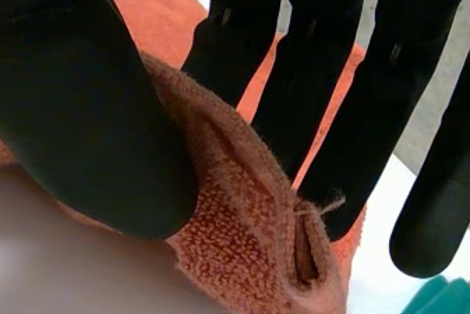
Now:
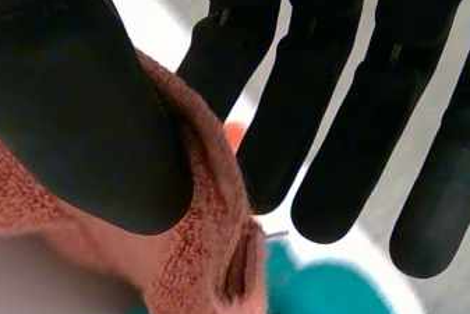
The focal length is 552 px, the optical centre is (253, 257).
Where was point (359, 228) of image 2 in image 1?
out of view
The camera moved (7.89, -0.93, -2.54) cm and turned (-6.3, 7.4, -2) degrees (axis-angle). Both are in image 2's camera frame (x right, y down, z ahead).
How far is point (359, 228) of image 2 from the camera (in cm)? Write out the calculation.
In image 1: out of view, so can't triangulate
Estimated depth ≈ 64.6 cm
